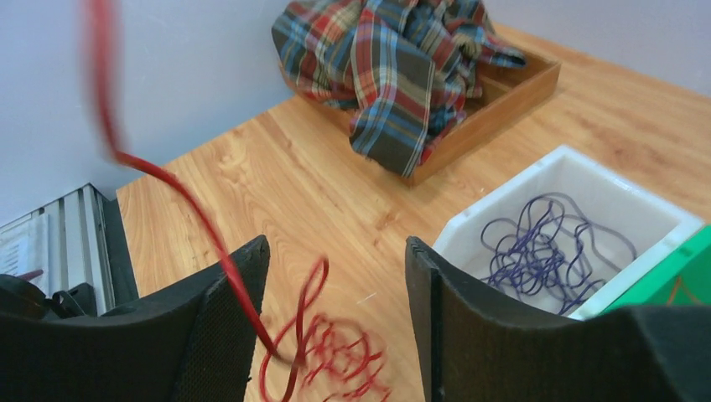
Is the surface at (152, 208) or is the surface at (347, 383) the farther one from the camera? Answer: the surface at (152, 208)
Range to the surface at (279, 145)? Answer: 54.7 cm
How far away does the surface at (598, 146) sit from the point where this was shot? Answer: 43.0 cm
Give me the depth of the surface at (669, 90). Answer: 46.5 cm
How far does the surface at (28, 384) lie from the point of view of this shot? Answer: 4.3 cm
Please report the distance between the lens and the surface at (80, 90). Answer: 49.8 cm
If you measured straight from the surface at (152, 208) to the surface at (598, 146) with a ruler, what would you get? Answer: 59.2 cm
